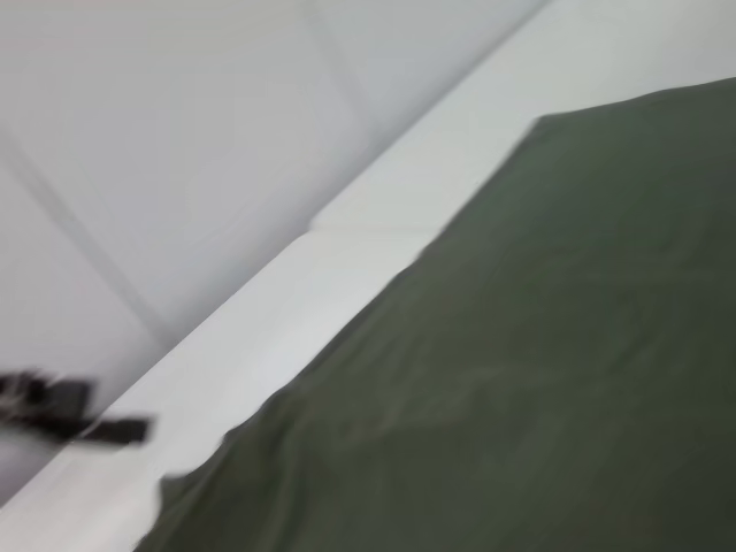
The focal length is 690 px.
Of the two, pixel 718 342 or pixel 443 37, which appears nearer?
pixel 718 342

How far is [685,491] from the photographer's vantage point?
309 mm

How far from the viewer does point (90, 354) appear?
80.7 centimetres

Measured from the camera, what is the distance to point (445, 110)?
3.147 ft

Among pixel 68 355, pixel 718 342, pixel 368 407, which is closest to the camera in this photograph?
pixel 718 342

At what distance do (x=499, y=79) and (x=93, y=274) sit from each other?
0.568m

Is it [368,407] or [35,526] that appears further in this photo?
[35,526]

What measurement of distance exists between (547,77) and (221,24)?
1.311 ft

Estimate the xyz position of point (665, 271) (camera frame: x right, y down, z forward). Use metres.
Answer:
(0.180, -0.004, 0.435)

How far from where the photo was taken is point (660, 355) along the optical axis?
0.382 meters

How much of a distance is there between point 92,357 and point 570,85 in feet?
2.045

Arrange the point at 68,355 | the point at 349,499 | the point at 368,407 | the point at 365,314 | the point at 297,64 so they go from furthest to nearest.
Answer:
1. the point at 297,64
2. the point at 68,355
3. the point at 365,314
4. the point at 368,407
5. the point at 349,499

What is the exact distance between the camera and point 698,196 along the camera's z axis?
1.582ft

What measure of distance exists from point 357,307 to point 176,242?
33.7cm

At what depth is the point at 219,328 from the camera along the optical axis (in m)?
0.778

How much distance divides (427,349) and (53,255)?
1.544ft

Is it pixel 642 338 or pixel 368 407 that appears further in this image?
pixel 368 407

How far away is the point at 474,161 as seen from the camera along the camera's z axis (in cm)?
75.8

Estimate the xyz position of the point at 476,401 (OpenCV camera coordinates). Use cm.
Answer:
(6.3, 7.7, 43.3)

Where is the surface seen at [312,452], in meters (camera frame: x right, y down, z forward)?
(-0.043, 0.120, 0.481)

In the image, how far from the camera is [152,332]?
2.836ft

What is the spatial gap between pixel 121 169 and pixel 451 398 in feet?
1.768

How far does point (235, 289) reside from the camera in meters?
0.913
